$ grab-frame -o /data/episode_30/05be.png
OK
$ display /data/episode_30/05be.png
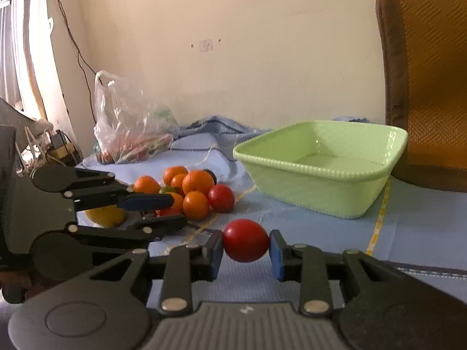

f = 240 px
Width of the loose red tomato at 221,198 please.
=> 1.1 inches
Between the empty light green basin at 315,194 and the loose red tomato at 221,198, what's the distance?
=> 3.8 inches
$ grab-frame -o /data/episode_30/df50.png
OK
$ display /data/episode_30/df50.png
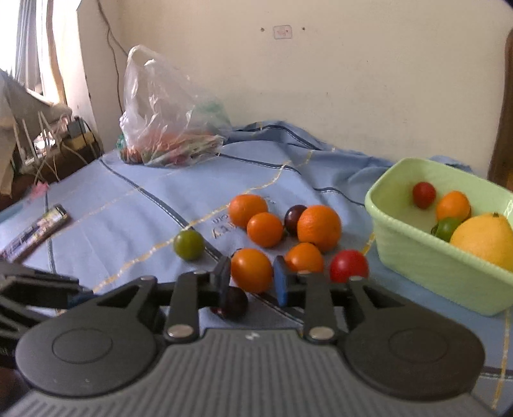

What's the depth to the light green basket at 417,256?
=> 5.2 inches
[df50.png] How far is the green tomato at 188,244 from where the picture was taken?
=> 7.6 inches
